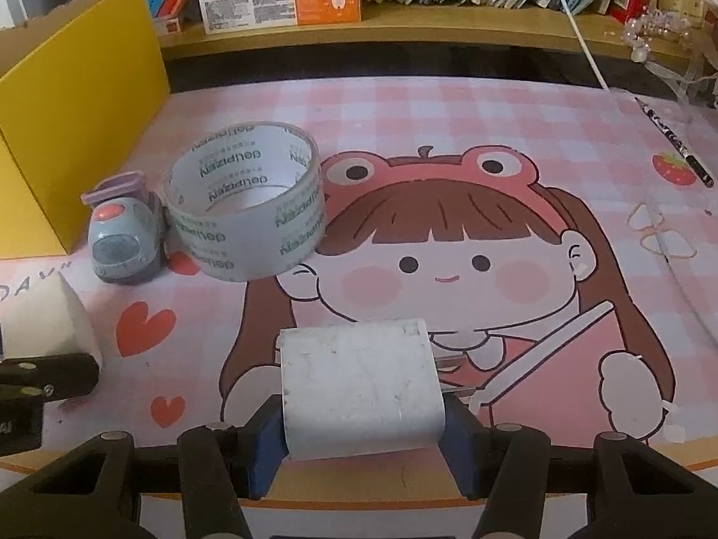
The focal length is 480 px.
- width of the white charger block seen at [361, 390] (inches): 1.8
- the white charger block seen at [361, 390] distance from the white foam block seen at [44, 320] (inches): 5.9
